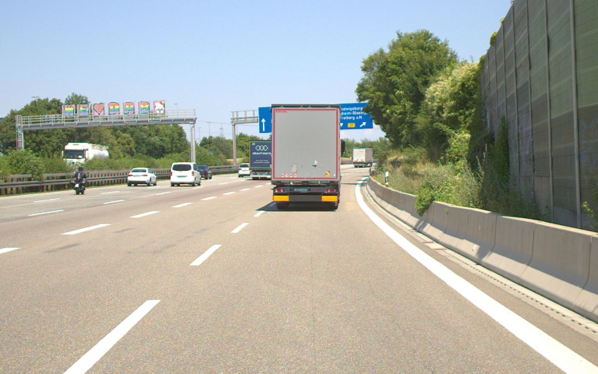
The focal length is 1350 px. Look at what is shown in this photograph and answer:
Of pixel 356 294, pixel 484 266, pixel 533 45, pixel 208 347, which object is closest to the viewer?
pixel 208 347

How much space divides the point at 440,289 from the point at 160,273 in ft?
15.6

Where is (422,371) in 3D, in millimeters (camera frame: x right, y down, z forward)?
(942, 1401, 10312)

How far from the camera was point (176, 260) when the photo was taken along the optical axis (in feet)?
75.9

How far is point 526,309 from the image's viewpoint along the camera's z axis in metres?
14.9

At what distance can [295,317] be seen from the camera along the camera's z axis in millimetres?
14143

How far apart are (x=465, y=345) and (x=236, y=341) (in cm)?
203

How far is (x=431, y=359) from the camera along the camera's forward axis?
435 inches

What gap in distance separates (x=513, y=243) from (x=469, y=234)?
5.42 meters

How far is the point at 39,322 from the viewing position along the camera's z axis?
13715mm

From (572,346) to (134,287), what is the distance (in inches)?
291

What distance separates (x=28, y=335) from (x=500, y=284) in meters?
7.70

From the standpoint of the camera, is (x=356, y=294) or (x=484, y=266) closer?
(x=356, y=294)

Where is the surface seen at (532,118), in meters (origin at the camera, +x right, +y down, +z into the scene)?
(5.37, -1.56, 30.97)

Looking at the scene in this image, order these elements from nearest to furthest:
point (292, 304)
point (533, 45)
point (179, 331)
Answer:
point (179, 331)
point (292, 304)
point (533, 45)

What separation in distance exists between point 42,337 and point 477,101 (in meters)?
40.6

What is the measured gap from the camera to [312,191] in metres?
49.9

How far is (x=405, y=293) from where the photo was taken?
16729mm

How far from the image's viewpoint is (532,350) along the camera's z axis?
11.5 m

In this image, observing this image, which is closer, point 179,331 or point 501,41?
point 179,331

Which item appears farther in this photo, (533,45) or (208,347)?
(533,45)

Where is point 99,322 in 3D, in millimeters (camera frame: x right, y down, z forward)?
(-2014, 1362, 13646)

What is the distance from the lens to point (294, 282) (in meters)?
18.4
